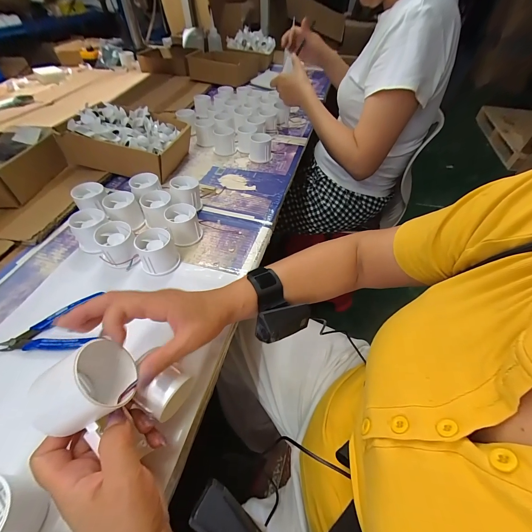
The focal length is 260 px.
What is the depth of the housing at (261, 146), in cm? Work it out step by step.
Endpoints: (260, 132), (260, 163)
Real size ≈ 7.5 cm
Apparent size = 163 - 132 = 31 px
Distance = focal length · real size / apparent size = 260 · 7.5 / 31 = 62.9 cm
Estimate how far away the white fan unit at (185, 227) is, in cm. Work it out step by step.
Endpoints: (177, 203), (190, 245)
Real size ≈ 7.5 cm
Apparent size = √((190 - 177)² + (245 - 203)²) = 44 px
Distance = focal length · real size / apparent size = 260 · 7.5 / 44 = 44.3 cm
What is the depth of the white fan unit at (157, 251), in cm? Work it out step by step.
Endpoints: (148, 228), (166, 274)
Real size ≈ 7.6 cm
Apparent size = √((166 - 148)² + (274 - 228)²) = 49 px
Distance = focal length · real size / apparent size = 260 · 7.6 / 49 = 40.3 cm
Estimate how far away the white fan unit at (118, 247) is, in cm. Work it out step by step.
Endpoints: (116, 220), (116, 267)
Real size ≈ 7.2 cm
Apparent size = 267 - 220 = 47 px
Distance = focal length · real size / apparent size = 260 · 7.2 / 47 = 39.8 cm
